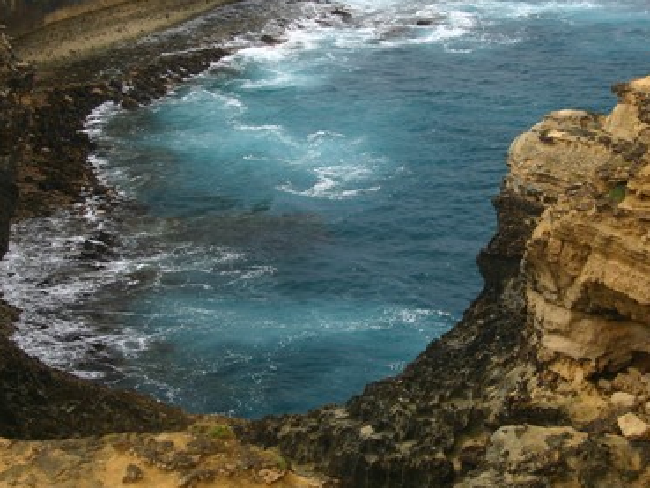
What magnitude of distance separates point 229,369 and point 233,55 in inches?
1508

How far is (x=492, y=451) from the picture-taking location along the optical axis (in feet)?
94.4

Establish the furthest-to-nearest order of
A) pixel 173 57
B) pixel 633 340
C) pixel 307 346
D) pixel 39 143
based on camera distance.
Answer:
pixel 173 57
pixel 39 143
pixel 307 346
pixel 633 340

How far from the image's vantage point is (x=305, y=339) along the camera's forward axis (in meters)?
46.0

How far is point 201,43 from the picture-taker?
260 feet

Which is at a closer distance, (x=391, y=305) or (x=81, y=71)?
(x=391, y=305)

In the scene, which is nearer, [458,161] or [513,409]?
[513,409]

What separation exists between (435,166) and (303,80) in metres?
16.1

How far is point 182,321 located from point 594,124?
17.1m

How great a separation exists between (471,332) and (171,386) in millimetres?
10444

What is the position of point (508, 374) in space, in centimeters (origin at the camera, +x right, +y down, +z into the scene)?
(544, 387, 3601)

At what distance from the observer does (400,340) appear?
4596 cm

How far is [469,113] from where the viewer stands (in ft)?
224

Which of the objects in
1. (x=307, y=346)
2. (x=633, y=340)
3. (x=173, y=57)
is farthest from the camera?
(x=173, y=57)

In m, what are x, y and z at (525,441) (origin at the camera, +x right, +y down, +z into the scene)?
(4.66, 4.57, 28.17)

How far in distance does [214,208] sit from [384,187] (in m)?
8.46

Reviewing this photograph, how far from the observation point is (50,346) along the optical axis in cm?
4439

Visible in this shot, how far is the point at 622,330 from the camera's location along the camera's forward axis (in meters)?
33.0

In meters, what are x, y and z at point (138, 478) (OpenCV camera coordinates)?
(-3.19, 4.01, 21.46)

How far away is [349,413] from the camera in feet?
119

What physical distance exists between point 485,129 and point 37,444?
45.9 m

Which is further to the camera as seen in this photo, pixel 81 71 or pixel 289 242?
pixel 81 71

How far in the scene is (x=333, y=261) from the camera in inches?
2033
